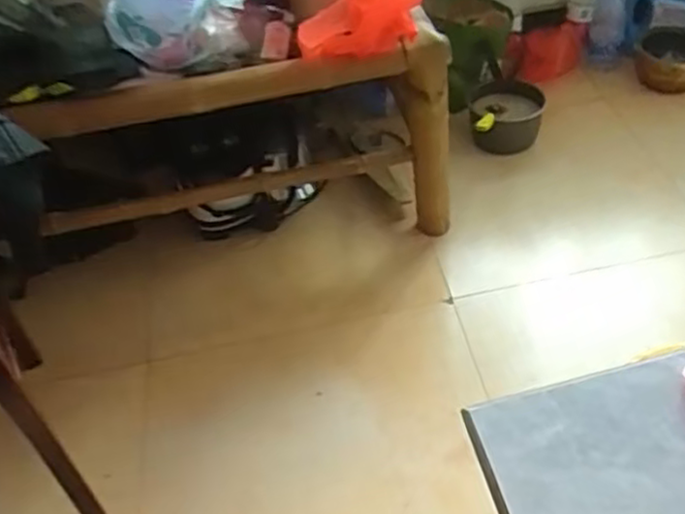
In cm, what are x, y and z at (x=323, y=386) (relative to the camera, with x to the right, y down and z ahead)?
(-3.1, 23.0, 129.0)

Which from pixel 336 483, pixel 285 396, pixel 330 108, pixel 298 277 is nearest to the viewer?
pixel 336 483

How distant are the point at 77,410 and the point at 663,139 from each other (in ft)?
4.59

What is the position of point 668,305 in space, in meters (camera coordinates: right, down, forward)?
(0.649, 0.098, 1.366)

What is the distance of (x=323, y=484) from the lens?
3.856 ft

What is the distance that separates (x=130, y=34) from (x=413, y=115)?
503 mm

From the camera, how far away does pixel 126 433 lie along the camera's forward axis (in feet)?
4.25

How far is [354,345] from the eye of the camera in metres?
1.34

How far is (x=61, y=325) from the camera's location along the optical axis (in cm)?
142.4

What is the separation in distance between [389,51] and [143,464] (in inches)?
32.33

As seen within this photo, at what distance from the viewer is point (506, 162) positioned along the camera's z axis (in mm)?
1698

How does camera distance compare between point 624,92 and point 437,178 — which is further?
point 624,92

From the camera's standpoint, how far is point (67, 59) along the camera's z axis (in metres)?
1.11

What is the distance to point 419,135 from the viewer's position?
1348 millimetres

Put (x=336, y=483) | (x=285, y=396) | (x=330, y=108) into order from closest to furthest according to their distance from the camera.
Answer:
(x=336, y=483)
(x=285, y=396)
(x=330, y=108)

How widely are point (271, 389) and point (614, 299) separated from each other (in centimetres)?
68.9

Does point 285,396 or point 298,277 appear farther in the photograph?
point 298,277

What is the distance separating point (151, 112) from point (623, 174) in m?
1.05

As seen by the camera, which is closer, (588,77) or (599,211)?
(599,211)

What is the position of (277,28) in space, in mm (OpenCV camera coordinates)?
(-111, -397, 1238)

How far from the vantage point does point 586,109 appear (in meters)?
1.81

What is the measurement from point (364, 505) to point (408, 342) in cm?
31.2

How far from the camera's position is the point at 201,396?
132.1 centimetres
